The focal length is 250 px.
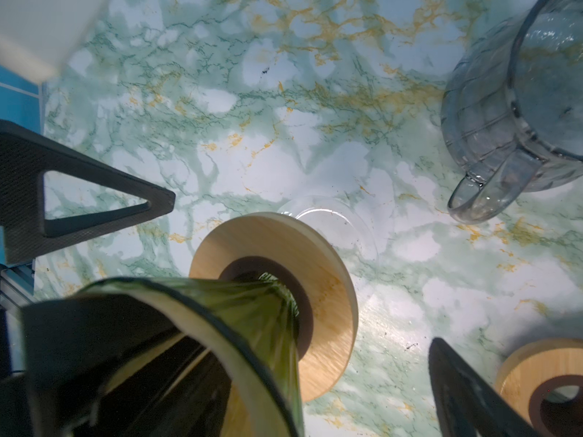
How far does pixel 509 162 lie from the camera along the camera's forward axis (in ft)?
0.341

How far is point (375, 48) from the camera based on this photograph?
7.66 inches

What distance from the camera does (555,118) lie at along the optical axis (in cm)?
14.6

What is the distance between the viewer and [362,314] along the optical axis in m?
0.240

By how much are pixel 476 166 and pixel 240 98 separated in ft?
0.738

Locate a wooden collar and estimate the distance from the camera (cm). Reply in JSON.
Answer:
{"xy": [324, 295], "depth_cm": 11.8}

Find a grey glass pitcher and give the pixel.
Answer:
[565,94]

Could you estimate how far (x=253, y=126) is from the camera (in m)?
0.259

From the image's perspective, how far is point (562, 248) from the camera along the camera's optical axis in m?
0.157

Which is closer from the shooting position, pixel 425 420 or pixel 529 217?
pixel 529 217

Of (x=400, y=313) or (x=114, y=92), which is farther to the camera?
(x=114, y=92)

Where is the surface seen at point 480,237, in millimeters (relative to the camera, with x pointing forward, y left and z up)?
(181, -157, -15)

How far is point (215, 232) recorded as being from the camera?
14.1 cm

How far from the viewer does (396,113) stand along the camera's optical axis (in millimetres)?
195

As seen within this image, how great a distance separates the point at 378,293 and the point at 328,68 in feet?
0.665

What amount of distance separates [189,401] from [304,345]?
0.063 meters

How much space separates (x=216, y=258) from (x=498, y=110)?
0.543ft

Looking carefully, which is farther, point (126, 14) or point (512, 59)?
point (126, 14)

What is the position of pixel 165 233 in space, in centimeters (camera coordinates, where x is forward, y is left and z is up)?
(34.0, 15.5, -1.7)
